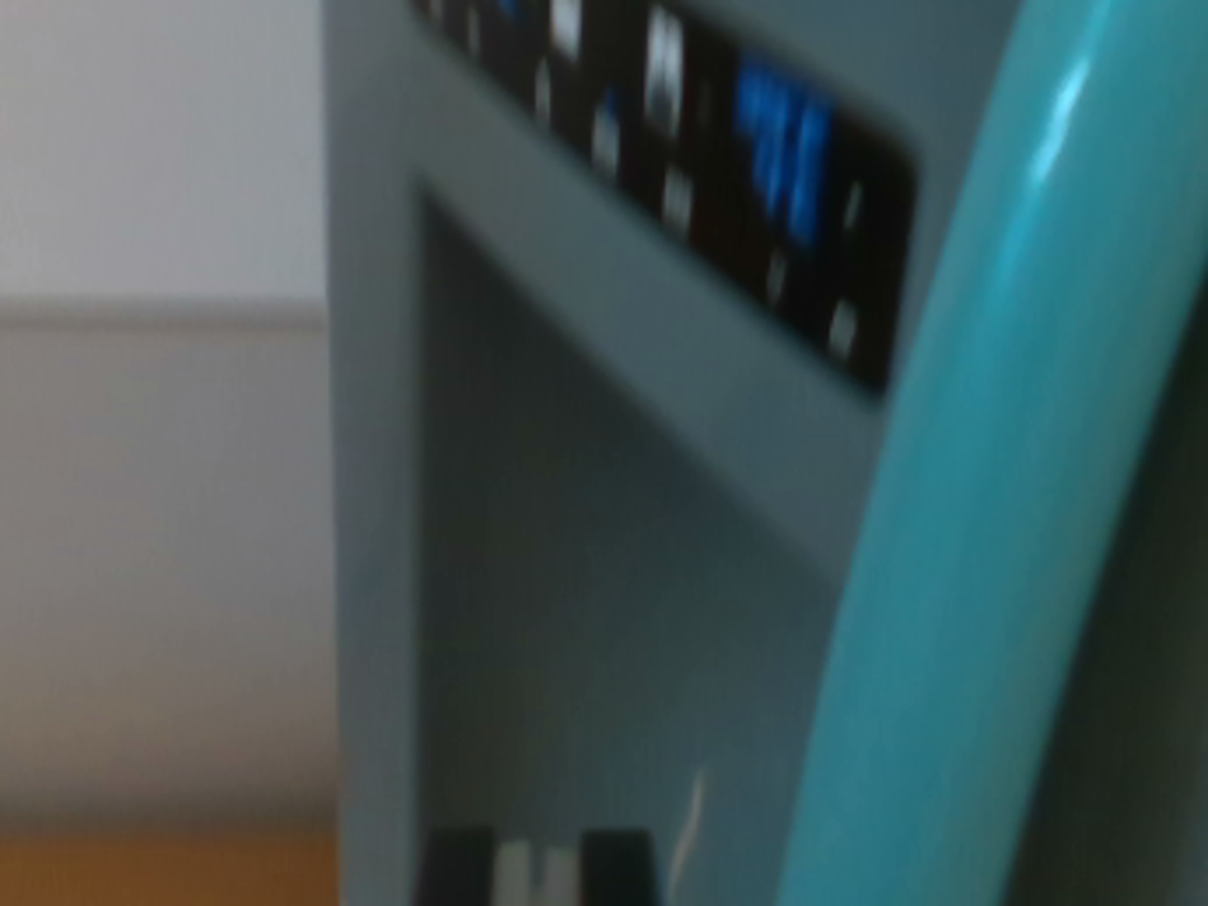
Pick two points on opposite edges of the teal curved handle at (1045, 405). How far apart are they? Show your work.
Real size ≈ 1.9 cm
Edge pixels: (913, 360), (1141, 439)
Size in the image = √((1141 - 913)² + (439 - 360)²) = 241 px
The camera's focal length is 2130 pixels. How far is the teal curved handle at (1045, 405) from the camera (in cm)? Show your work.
Depth = focal length · real size / size in the image = 2130 · 1.9 / 241 = 16.8 cm
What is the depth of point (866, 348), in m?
0.215
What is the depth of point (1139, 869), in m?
0.197
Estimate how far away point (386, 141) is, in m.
0.300
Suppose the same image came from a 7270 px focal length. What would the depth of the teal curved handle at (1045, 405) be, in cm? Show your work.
Depth = focal length · real size / size in the image = 7270 · 1.9 / 241 = 57.3 cm
